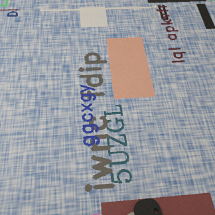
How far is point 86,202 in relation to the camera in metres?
0.221

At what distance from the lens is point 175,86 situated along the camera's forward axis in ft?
0.938

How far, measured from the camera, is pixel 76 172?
0.234 meters

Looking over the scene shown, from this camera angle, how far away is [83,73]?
0.954ft

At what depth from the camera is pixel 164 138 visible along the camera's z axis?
0.254 meters

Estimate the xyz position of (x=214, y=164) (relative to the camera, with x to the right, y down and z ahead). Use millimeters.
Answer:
(93, 50, 242)

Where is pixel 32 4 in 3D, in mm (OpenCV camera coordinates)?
(-93, -128, 345)

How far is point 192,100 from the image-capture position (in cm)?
27.7

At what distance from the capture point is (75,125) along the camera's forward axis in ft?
0.845

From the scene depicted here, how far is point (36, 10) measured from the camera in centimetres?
34.0

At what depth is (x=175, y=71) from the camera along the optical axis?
0.297 m
